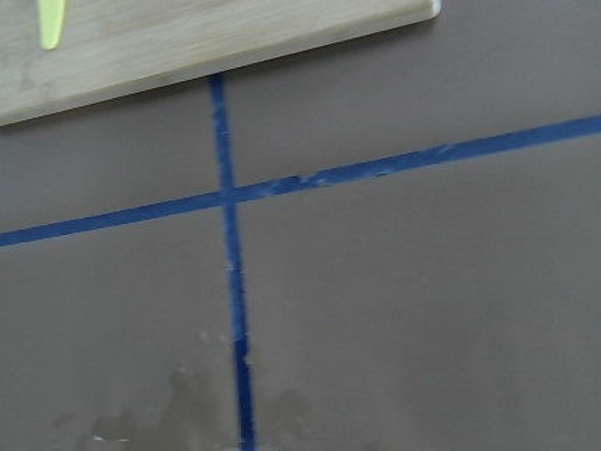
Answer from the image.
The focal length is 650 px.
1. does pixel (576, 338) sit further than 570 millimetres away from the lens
No
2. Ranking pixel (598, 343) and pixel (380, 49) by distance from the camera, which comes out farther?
My answer is pixel (380, 49).
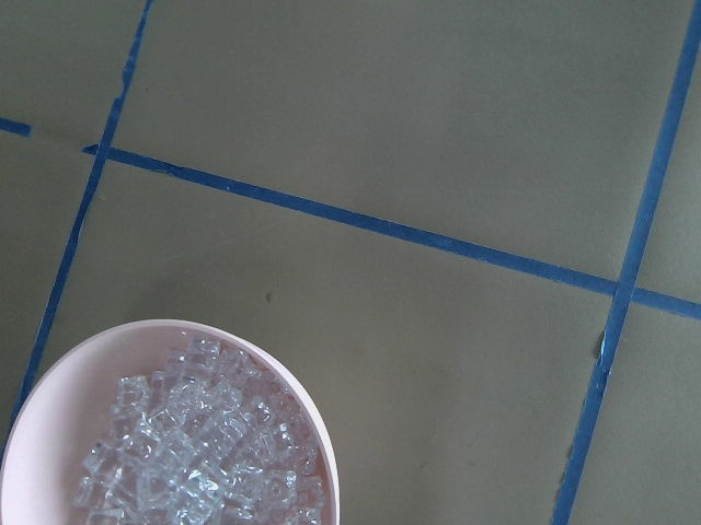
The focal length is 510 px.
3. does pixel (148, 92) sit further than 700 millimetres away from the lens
No
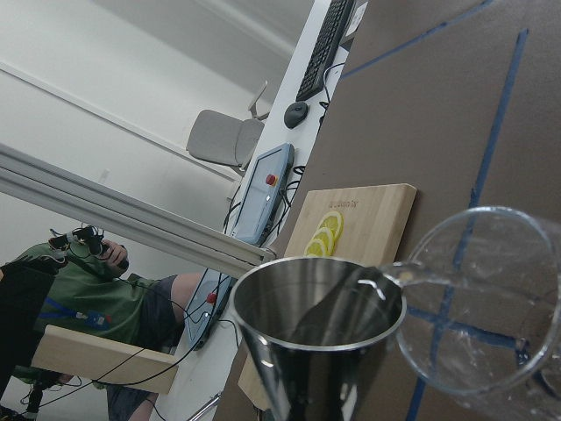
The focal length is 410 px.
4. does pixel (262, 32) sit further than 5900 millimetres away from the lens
No
